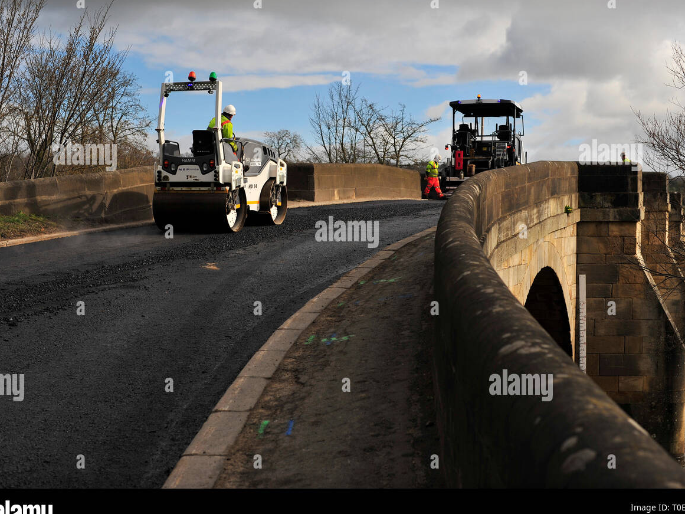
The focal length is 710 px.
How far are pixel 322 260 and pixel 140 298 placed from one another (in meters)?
3.40

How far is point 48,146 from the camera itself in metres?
17.3

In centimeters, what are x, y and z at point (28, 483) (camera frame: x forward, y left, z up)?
(428, 190, -137)

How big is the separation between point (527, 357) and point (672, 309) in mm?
22731

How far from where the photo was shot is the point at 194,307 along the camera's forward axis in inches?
324

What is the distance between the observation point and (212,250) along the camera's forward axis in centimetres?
1176

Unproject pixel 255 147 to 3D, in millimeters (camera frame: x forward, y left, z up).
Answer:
(15037, 1856, 2333)

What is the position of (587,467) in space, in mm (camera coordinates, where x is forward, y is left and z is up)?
(1682, -585, -502)

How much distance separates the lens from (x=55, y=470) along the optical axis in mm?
4432

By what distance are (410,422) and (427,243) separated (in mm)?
6815

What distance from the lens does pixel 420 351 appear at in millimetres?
6141

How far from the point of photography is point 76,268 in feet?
33.5

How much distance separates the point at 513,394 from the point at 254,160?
13.4 meters

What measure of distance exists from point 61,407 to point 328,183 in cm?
2026

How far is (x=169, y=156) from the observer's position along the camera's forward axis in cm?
1343

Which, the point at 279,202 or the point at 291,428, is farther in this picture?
the point at 279,202

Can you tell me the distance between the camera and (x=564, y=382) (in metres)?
2.09

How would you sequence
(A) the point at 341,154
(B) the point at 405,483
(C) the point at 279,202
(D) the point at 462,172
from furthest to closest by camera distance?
1. (A) the point at 341,154
2. (D) the point at 462,172
3. (C) the point at 279,202
4. (B) the point at 405,483

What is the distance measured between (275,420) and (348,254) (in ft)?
22.1

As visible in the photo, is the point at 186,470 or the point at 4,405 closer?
the point at 186,470

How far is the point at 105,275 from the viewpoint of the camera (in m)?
9.76

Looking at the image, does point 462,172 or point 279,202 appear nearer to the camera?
point 279,202

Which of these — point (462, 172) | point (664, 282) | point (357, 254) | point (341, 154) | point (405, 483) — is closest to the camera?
point (405, 483)
